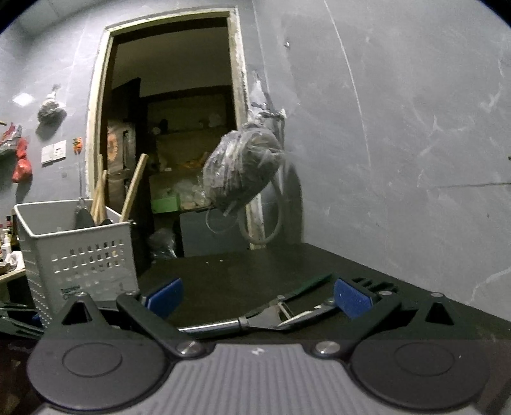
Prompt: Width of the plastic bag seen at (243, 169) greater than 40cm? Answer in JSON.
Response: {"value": false}

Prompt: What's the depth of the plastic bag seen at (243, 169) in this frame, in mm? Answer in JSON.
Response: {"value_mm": 676}

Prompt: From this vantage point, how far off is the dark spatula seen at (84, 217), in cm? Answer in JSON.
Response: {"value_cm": 20.4}

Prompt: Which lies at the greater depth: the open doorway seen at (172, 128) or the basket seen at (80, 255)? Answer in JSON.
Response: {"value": "open doorway"}

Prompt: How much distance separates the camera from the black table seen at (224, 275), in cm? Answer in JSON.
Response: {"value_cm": 49.1}

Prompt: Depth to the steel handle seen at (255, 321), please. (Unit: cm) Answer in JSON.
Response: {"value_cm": 26.1}

